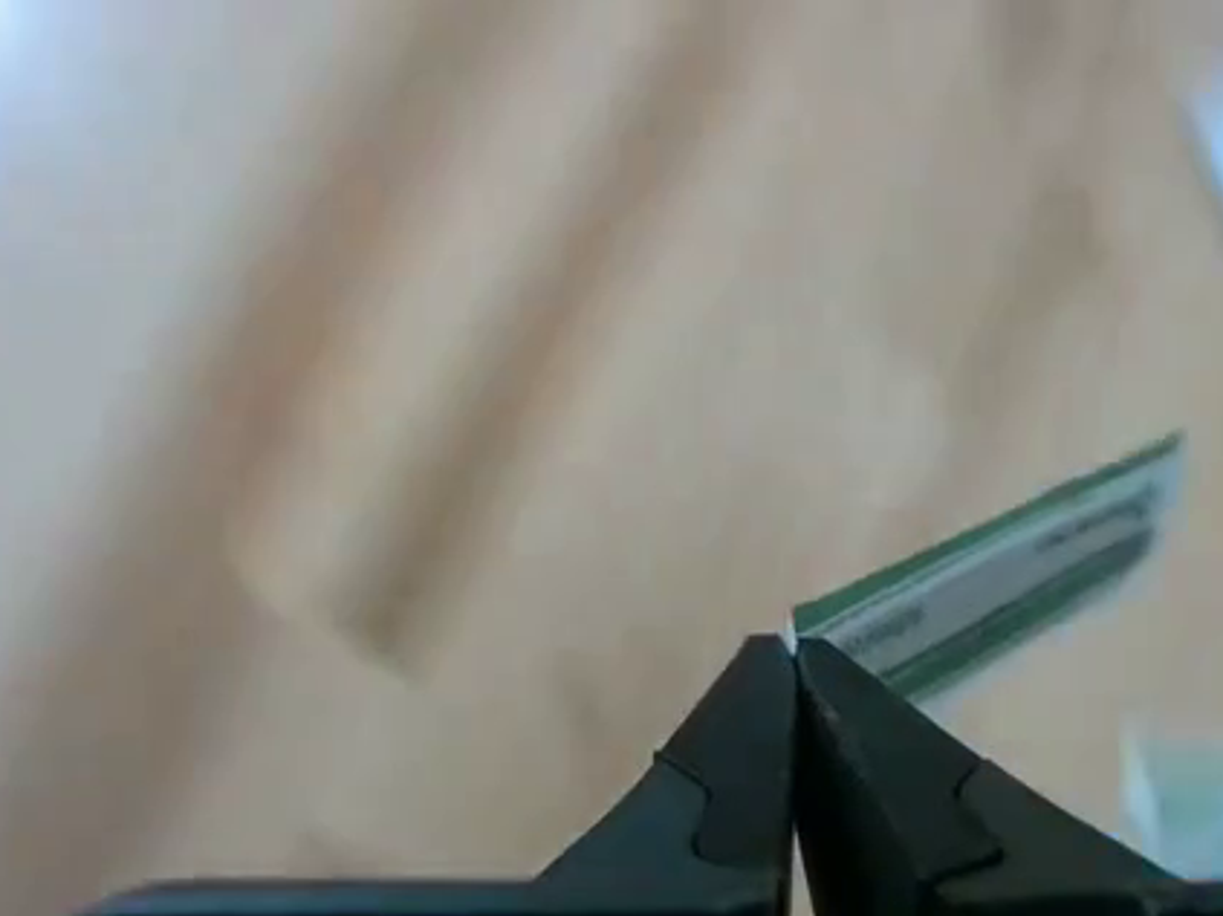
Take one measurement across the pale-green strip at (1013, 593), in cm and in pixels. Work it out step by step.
Physical size ≈ 2.9 cm
Edge pixels: (981, 524), (1034, 637)
Apparent size = √((1034 - 981)² + (637 - 524)²) = 125 px
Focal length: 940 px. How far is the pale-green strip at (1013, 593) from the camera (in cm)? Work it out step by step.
Depth = focal length · physical size / apparent size = 940 · 2.9 / 125 = 21.8 cm
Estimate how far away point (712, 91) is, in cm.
23.7
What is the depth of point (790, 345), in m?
0.23
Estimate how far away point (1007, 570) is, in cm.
21.8
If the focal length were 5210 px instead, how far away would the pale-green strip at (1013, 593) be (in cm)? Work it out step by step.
Depth = focal length · physical size / apparent size = 5210 · 2.9 / 125 = 120.9 cm
